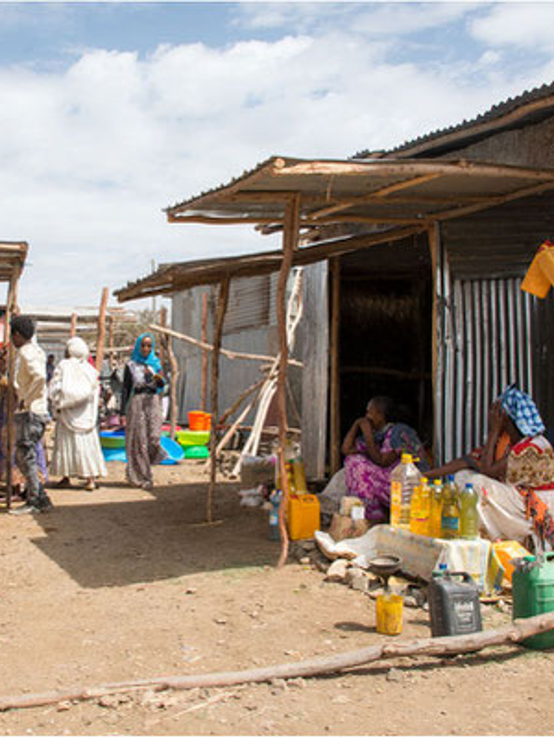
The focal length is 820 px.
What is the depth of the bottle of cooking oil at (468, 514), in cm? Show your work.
Edge pixels: (469, 483), (468, 539)
Physical size ≈ 37.0 cm
Size in the image = sqrt((469 - 468)^2 + (539 - 483)^2) = 56 px
Depth = focal length * physical size / size in the image = 820 * 37.0 / 56 = 541.8 cm
